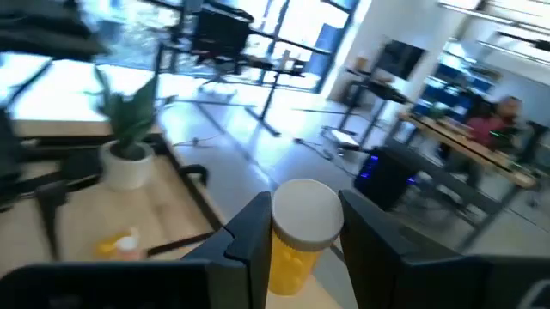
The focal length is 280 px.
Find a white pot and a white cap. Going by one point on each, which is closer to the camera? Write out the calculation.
White pot: pixel (126, 172), depth ~ 58.5 cm
White cap: pixel (306, 209), depth ~ 9.6 cm
Compare the depths: 9.6 < 58.5
Answer: white cap
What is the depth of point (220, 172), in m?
2.334
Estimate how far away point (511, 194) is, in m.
2.493
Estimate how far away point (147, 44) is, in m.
3.263
